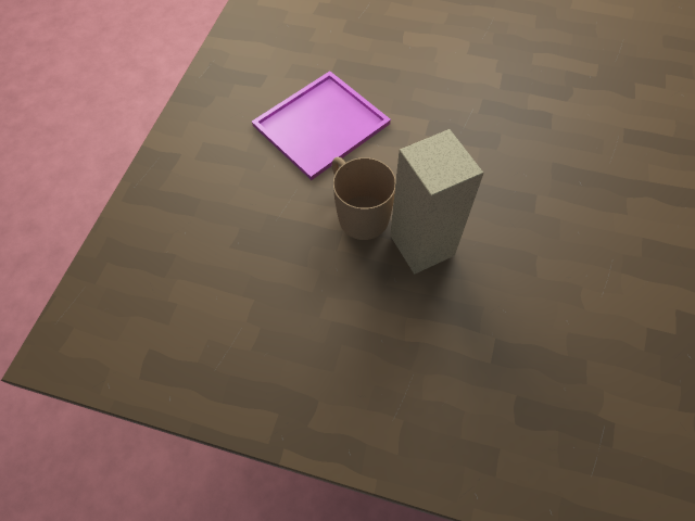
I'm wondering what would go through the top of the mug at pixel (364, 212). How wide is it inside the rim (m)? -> roughly 0.081 metres
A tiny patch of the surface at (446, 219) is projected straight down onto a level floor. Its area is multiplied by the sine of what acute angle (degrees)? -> roughly 0 deg
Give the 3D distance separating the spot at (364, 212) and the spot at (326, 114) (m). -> roughly 0.264 metres
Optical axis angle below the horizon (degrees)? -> roughly 62 deg
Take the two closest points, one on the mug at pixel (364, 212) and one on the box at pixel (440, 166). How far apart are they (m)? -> roughly 0.007 metres
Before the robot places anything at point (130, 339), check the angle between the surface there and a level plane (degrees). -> roughly 0 deg
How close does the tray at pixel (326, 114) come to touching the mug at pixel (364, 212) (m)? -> roughly 0.040 metres
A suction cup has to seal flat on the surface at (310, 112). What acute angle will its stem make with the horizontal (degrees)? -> roughly 90 deg
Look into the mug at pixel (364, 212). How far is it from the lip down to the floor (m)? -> roughly 0.084 metres
